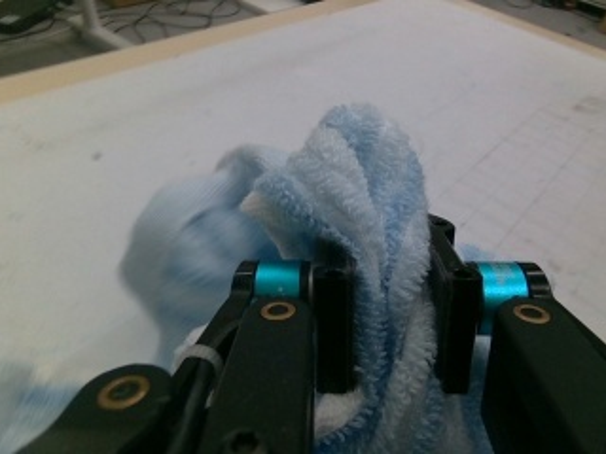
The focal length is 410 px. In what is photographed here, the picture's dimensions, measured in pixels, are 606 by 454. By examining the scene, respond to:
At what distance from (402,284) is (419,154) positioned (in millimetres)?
223

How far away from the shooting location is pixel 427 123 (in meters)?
0.324

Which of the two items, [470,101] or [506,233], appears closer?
[506,233]

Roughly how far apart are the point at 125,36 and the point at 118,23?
0.149 m

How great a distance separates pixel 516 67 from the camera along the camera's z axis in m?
0.420

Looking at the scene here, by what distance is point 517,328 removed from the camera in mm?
64

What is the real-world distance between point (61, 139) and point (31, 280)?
11.6cm

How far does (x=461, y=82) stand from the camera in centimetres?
38.3

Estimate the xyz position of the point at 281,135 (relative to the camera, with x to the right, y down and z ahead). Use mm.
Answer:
(-15, -66, 298)

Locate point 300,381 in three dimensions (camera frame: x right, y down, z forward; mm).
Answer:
(0, 21, 56)

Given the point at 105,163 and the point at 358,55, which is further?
the point at 358,55

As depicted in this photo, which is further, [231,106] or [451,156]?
[231,106]

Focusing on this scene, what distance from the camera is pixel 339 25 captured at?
0.458 meters

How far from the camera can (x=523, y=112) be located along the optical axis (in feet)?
1.153

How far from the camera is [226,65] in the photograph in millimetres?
367

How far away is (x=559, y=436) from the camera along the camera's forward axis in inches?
1.87

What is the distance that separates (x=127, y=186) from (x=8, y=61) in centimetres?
181.4

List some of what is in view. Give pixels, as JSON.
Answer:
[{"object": "bunched blue towel", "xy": [366, 207]}]
